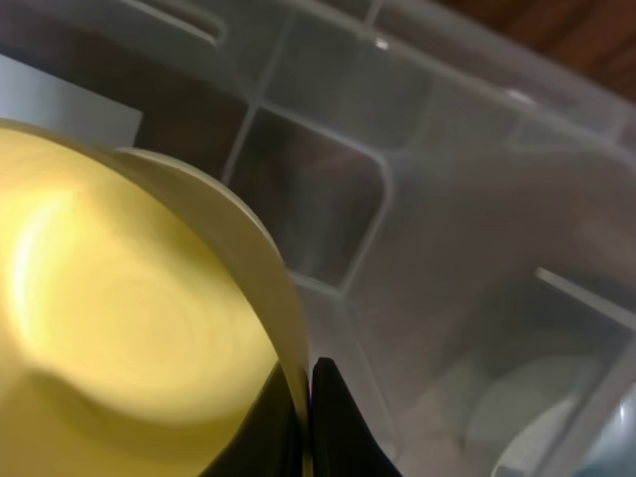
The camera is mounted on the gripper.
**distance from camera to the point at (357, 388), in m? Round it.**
roughly 0.23 metres

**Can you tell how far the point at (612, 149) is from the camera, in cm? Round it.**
roughly 22 centimetres

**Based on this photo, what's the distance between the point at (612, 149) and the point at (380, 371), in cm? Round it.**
roughly 16 centimetres

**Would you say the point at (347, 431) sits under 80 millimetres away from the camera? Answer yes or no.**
yes

